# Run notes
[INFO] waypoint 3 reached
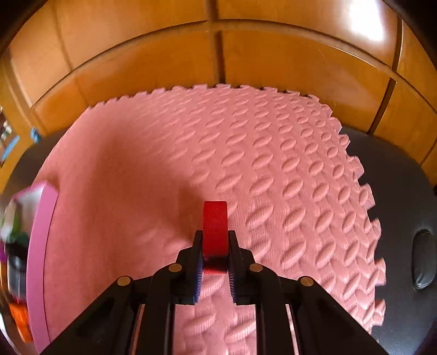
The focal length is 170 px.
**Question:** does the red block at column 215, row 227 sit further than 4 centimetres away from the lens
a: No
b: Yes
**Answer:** b

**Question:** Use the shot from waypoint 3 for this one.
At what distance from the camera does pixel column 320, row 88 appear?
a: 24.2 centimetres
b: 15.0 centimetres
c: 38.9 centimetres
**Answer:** a

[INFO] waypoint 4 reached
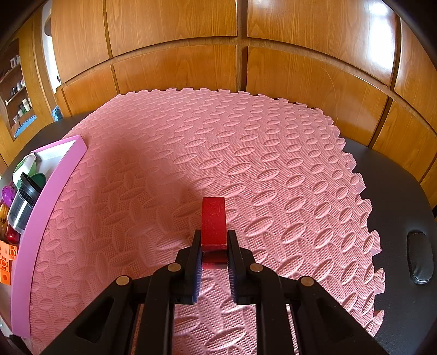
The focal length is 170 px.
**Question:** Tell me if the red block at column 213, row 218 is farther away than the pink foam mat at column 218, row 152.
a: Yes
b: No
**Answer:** b

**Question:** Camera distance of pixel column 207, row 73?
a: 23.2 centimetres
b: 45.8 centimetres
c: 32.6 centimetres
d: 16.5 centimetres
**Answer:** c

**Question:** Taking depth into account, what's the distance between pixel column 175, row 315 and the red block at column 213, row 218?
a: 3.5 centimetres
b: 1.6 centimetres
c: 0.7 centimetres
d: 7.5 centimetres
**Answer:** d

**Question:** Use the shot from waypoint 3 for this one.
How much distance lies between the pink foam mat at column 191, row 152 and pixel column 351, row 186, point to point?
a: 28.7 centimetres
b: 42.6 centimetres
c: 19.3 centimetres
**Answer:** c

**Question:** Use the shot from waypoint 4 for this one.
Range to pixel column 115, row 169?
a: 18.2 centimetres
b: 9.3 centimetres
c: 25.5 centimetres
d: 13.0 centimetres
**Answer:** a

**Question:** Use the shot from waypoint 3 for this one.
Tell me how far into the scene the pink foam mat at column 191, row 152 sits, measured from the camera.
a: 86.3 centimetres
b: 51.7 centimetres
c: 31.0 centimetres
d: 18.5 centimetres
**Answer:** d

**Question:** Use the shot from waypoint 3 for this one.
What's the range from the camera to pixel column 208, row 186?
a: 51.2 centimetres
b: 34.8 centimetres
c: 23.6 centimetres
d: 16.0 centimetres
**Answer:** d

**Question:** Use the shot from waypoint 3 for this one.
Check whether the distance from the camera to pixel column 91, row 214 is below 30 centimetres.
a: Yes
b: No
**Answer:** a

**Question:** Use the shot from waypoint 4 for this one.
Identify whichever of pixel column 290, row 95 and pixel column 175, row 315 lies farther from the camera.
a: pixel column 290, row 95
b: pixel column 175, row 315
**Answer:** a

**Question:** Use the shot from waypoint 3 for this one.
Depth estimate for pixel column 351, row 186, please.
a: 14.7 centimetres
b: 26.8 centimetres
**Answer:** a

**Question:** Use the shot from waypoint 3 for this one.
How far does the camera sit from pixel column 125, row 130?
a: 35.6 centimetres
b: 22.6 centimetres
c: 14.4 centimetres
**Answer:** b

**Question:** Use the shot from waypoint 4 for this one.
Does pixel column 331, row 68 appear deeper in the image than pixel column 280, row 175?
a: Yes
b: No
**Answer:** a

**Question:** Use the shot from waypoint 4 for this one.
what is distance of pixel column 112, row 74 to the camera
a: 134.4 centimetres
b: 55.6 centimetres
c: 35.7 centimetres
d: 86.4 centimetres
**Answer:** c

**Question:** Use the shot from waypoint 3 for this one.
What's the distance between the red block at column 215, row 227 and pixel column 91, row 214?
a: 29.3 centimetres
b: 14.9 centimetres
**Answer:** b

